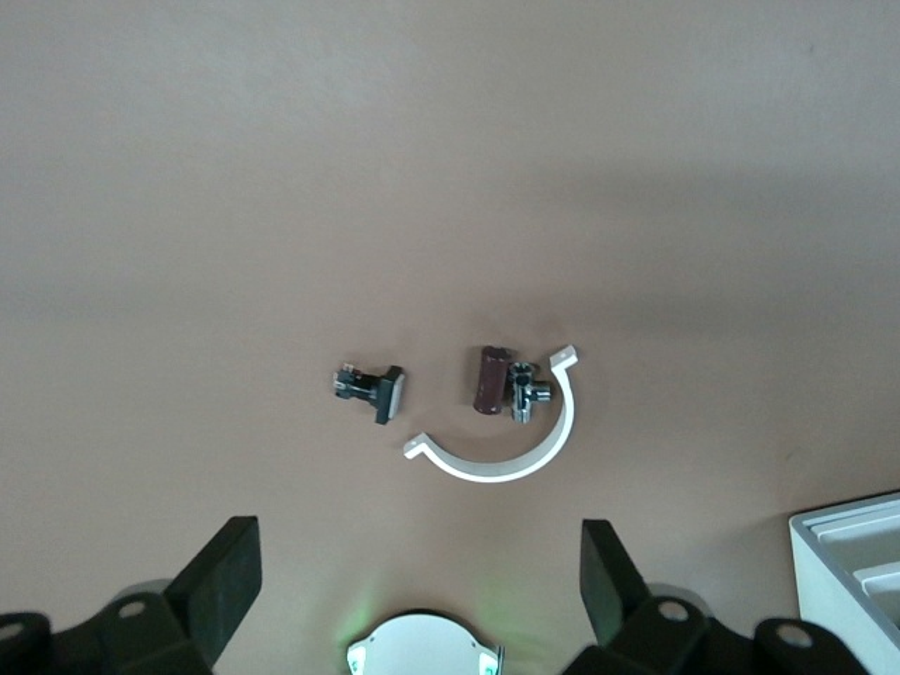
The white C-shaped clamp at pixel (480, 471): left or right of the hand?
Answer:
right
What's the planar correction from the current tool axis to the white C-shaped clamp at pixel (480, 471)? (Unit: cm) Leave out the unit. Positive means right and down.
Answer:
3.6, 10.6
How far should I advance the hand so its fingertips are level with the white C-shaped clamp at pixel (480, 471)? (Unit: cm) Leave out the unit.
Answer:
39.5
